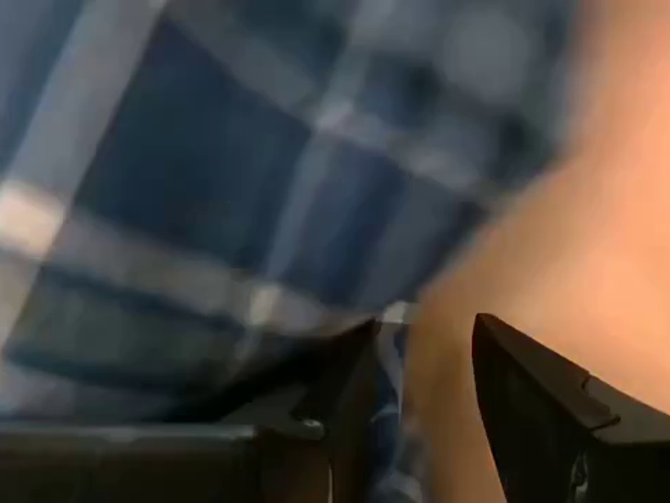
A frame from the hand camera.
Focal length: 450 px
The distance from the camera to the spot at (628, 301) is 0.099 m.
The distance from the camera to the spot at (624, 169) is 0.106 m.
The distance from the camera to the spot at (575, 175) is 0.111 m.
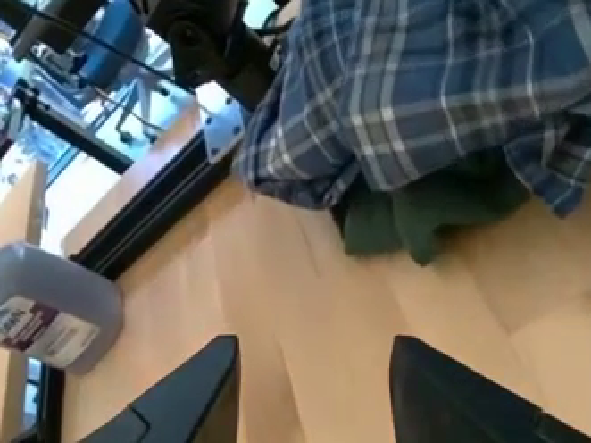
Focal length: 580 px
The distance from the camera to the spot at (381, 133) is 0.313 m.
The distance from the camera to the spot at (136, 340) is 0.542 m.
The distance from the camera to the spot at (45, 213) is 0.923 m.
